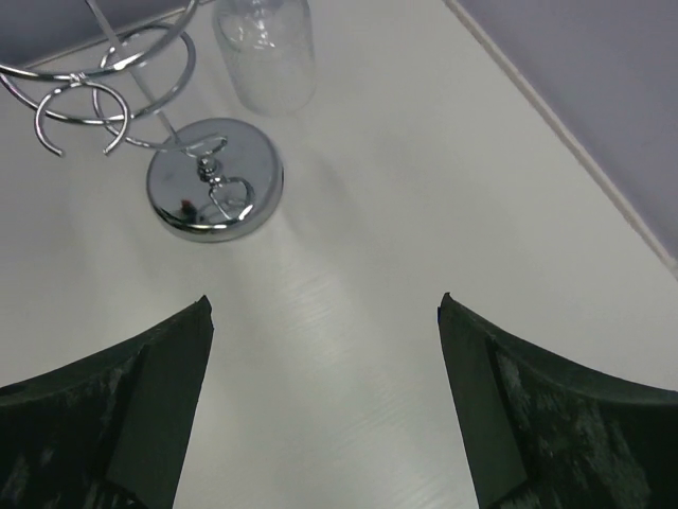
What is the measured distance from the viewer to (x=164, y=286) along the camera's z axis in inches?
16.46

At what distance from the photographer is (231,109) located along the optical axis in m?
0.493

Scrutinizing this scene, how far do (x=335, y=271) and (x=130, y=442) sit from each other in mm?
332

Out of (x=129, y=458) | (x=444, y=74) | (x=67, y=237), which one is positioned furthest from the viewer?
(x=444, y=74)

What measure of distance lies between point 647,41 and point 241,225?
0.404 metres

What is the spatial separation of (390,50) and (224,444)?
481 millimetres

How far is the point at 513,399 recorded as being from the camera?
87mm

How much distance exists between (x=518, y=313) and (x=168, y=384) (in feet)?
1.190

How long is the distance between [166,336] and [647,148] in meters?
0.464

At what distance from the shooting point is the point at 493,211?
43.9 centimetres

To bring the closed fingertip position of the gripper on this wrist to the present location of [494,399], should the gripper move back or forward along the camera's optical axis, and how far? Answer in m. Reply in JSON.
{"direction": "back", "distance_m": 0.052}

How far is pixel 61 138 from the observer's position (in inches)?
19.04

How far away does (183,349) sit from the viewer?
0.122 meters

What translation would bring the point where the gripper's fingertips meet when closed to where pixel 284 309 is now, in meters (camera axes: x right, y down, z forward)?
(-0.050, 0.032, 0.258)

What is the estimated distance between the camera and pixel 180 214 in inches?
16.90

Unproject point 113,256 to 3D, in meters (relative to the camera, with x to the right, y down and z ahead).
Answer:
(-0.238, -0.001, 0.431)

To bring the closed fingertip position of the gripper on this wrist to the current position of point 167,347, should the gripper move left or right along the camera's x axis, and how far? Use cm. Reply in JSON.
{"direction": "left", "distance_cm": 4.1}

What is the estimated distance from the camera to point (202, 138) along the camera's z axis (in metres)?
0.448

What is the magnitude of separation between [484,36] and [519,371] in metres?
0.556

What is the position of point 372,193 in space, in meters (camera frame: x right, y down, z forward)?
(0.033, -0.068, 0.449)

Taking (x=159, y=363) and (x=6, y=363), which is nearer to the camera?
(x=159, y=363)

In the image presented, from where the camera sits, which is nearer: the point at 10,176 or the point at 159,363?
the point at 159,363

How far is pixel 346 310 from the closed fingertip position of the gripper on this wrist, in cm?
25.9

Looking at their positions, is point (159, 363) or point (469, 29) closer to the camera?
point (159, 363)

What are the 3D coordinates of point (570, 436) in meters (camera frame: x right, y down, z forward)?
(0.036, 0.028, 0.065)

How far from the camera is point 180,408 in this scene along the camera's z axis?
0.119 m

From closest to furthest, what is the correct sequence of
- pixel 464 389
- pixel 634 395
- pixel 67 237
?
1. pixel 634 395
2. pixel 464 389
3. pixel 67 237
